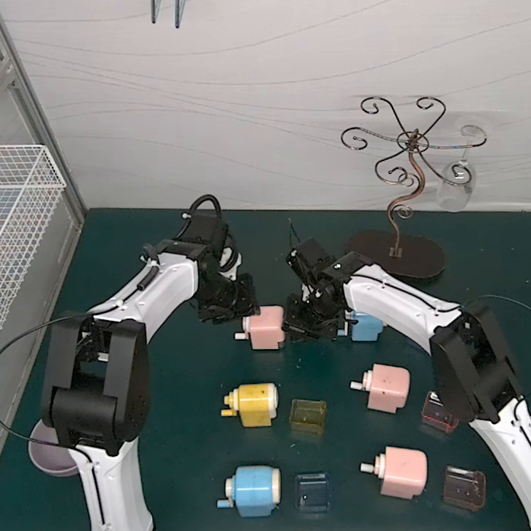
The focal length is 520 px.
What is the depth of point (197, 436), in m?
0.902
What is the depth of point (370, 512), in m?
0.818
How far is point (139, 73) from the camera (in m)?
0.999
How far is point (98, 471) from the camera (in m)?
0.562
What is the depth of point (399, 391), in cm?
87.4
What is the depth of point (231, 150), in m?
1.127
